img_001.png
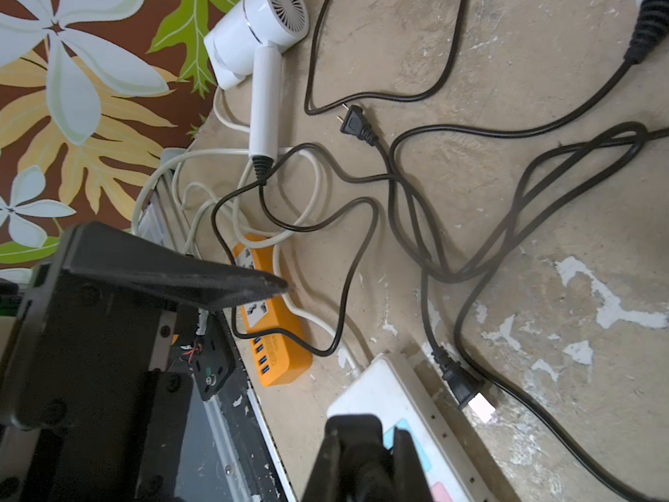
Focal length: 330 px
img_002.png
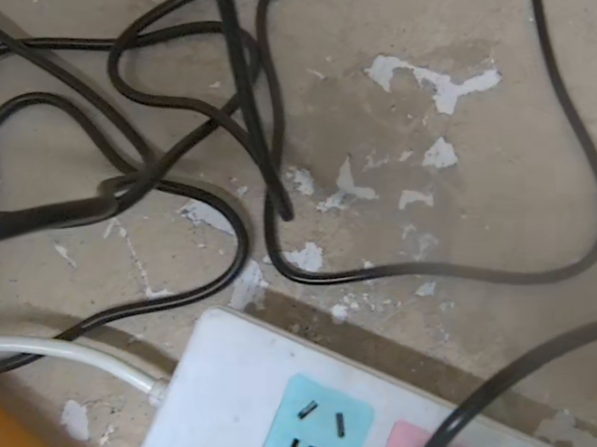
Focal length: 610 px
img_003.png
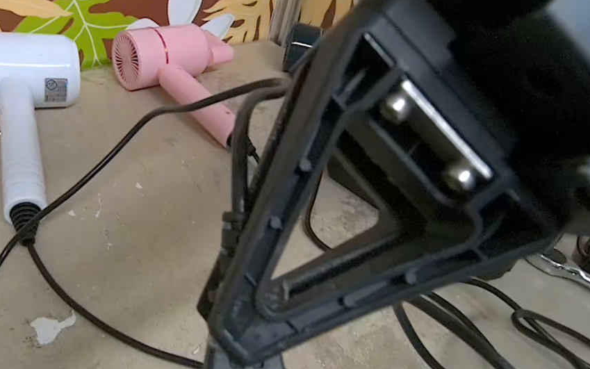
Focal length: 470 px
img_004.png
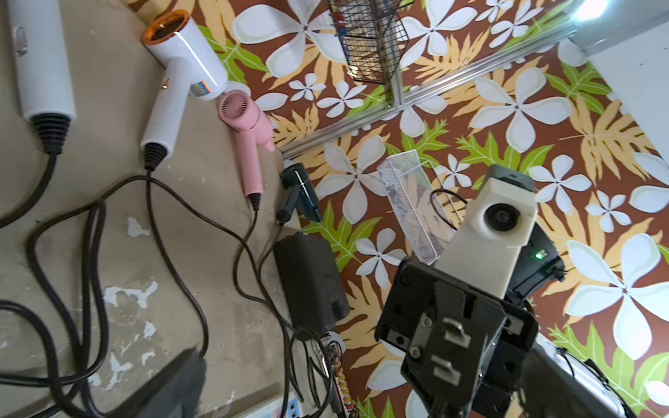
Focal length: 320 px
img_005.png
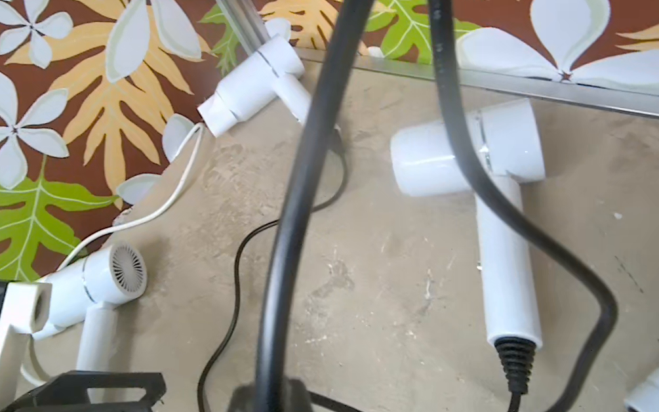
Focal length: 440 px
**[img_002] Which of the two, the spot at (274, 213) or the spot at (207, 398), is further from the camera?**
the spot at (274, 213)

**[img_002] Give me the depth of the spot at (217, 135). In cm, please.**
around 30.3 centimeters

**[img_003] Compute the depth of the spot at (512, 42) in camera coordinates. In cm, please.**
around 10.1 centimeters

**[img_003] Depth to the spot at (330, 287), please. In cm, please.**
around 12.1 centimeters

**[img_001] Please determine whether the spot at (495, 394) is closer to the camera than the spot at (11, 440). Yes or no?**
no

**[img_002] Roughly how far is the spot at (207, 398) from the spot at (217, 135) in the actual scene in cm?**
around 12.1 centimeters

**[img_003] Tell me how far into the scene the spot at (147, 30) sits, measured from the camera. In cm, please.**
around 54.1 centimeters

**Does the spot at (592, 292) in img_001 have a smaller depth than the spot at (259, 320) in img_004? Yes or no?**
yes

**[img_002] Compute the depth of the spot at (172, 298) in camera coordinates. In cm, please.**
around 27.9 centimeters

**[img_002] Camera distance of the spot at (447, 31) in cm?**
around 29.1 centimeters

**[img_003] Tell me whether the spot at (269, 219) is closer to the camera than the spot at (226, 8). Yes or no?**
yes

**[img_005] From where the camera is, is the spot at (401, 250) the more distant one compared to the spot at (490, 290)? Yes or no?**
yes

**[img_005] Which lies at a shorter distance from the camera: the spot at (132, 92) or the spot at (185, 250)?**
the spot at (185, 250)

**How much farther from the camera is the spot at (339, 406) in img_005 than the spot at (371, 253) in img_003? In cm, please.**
24.5 centimeters

